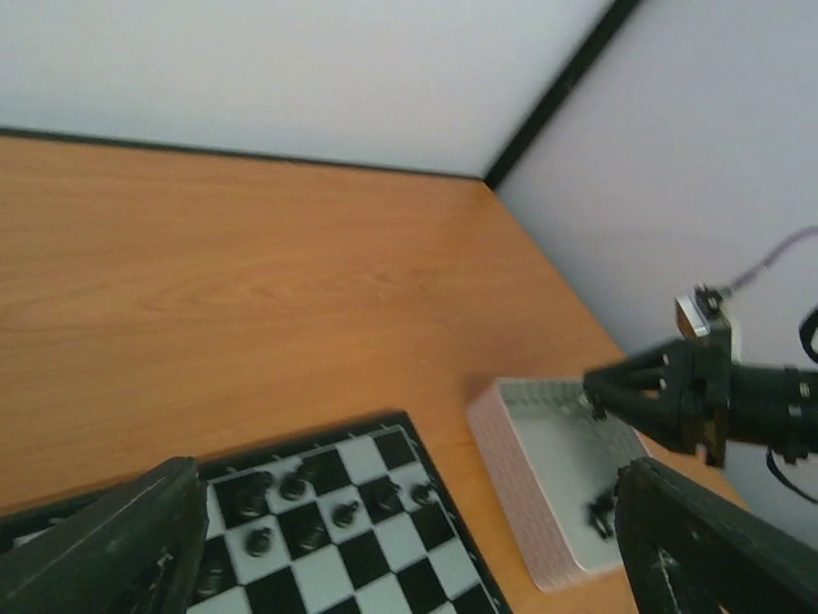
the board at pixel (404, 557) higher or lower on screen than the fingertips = lower
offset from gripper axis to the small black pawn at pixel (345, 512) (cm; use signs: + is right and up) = [-4.3, -19.4]
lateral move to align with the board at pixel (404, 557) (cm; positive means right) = -0.4
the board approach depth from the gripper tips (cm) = 16.7
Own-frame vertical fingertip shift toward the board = down
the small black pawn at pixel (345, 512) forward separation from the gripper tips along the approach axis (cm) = 17.6
